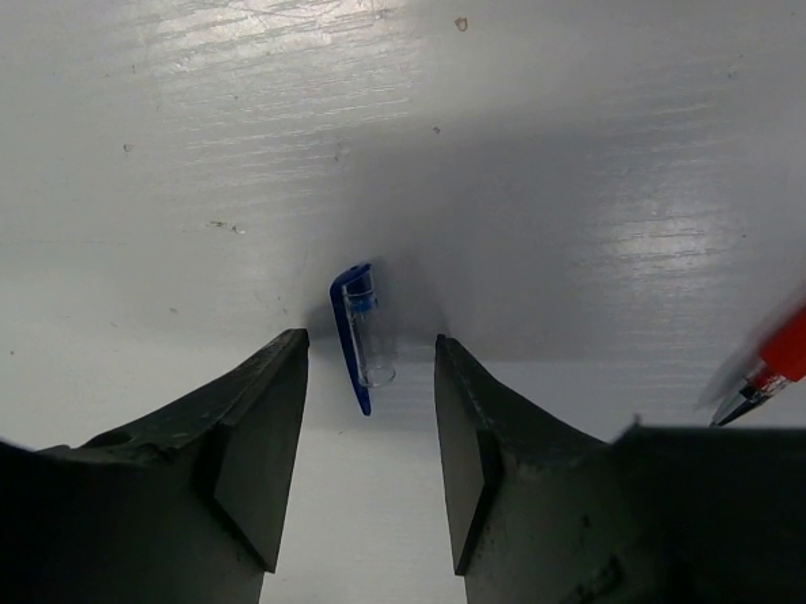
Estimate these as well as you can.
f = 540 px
Where along the depth axis is the small blue pen cap seen at <361, 337>, counting from the camera? ~6.0 inches.
